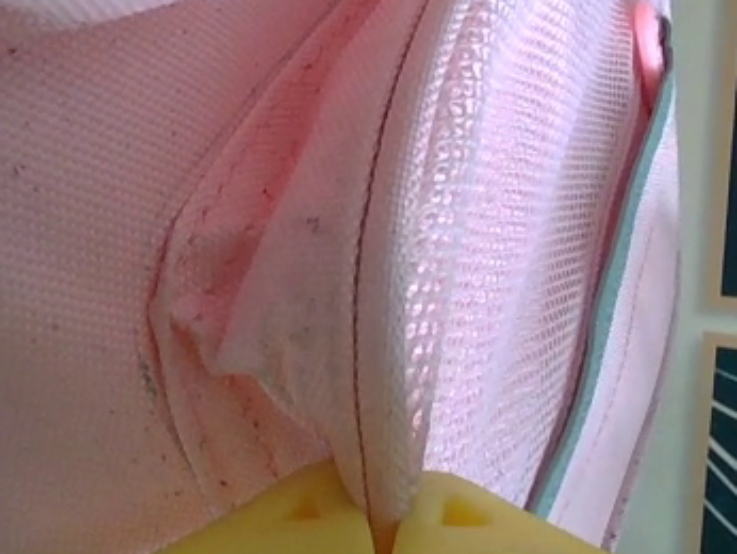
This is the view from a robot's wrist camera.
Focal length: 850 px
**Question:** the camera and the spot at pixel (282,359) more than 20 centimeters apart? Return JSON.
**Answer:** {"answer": false}

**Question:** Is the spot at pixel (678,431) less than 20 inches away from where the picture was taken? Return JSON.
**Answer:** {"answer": false}

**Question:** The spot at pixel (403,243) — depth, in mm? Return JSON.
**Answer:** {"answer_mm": 84}

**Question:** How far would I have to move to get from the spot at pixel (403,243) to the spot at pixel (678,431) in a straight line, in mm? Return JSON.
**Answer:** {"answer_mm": 695}

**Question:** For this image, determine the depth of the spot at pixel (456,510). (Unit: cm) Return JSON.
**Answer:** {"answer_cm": 8.4}

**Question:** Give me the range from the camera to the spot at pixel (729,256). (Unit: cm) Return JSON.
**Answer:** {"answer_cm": 69.6}

